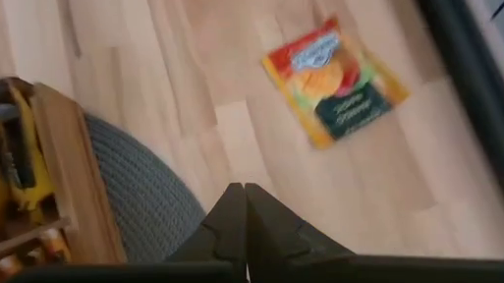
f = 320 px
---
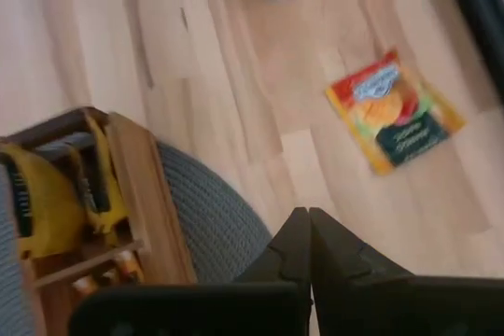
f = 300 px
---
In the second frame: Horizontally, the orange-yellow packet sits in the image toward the right.
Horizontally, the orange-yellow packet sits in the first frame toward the right.
